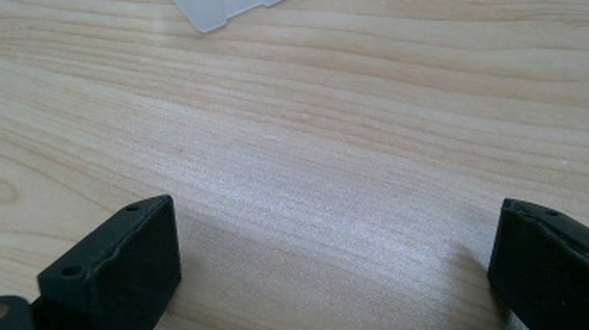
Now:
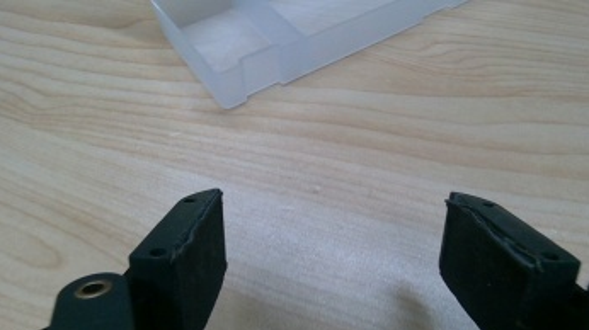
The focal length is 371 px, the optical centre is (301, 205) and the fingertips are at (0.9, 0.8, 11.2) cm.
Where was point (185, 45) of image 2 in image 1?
out of view
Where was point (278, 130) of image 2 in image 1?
[261, 55]
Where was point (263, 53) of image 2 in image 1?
out of view
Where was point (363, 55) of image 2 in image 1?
out of view
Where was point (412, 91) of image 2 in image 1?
[411, 14]
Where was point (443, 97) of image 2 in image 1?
[445, 21]
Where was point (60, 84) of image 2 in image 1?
[12, 4]
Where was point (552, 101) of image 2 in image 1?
[565, 25]
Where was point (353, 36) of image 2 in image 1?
out of view
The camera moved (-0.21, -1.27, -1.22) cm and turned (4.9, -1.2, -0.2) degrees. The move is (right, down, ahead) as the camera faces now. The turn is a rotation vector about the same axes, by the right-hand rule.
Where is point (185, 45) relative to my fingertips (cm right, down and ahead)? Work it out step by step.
Match in image 1: out of view, so can't triangulate
Estimated depth ≈ 16.6 cm
Right of the camera = (x - centre x) × depth / focal length = (185 - 301) × 16.6 / 371 = -5.2 cm
Down from the camera = (y - centre y) × depth / focal length = (45 - 205) × 16.6 / 371 = -7.2 cm
From the fingertips = (right, down, depth) - fingertips = (-5.2, -7.2, 16.6) - (0.9, 0.8, 11.2) = (-6.1, -8.0, 5.4) cm
Between the fingers? no
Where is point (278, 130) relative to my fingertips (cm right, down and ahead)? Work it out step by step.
Match in image 1: (261, 55)
Lens distortion: small
Without the rotation = (261, 55) rotated by (-4.9, 1.2, 0.2) degrees = (270, 91)
Shift in y = 91 - 130 = -39 px
Pixels from centre = 91 - 205 = -114 px
Depth = (focal length × move down - pixels from centre × move ahead) / shift = (371 × (-1.27) - (-114) × (-1.22)) / (-39) = (-471.17 - 139.08) / (-39) = -610.25 / (-39) = 15.6 cm
Right of the camera = (x - centre x) × depth / focal length = (278 - 301) × 15.6 / 371 = -1.0 cm
Down from the camera = (y - centre y) × depth / focal length = (130 - 205) × 15.6 / 371 = -3.2 cm
From the fingertips = (right, down, depth) - fingertips = (-1.0, -3.2, 15.6) - (0.9, 0.8, 11.2) = (-1.9, -4.0, 4.4) cm
Between the fingers? no
